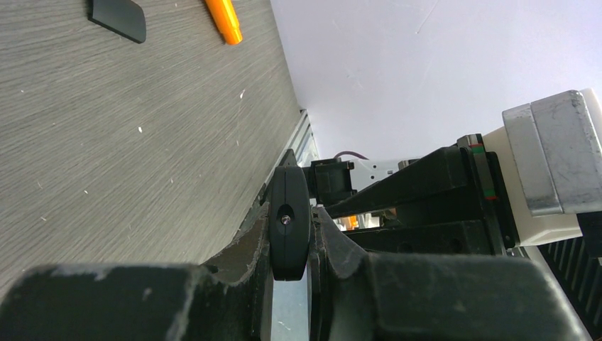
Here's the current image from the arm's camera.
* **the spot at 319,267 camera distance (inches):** 2.9
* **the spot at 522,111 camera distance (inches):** 5.8
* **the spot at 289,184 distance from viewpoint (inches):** 4.0
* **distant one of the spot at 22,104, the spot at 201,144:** spot at 201,144
